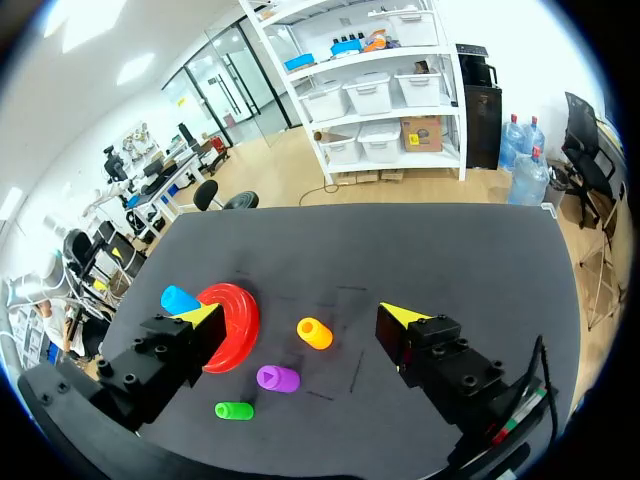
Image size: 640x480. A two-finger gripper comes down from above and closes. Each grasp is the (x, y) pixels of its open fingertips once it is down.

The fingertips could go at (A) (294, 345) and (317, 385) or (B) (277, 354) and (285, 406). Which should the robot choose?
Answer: B

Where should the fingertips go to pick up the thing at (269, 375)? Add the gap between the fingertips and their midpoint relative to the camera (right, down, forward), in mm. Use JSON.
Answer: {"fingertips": [[277, 399], [285, 360]], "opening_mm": 55, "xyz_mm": [-33, 183, 218]}

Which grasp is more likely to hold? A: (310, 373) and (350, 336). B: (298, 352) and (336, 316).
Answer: B

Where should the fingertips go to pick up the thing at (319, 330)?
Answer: [[304, 349], [329, 320]]

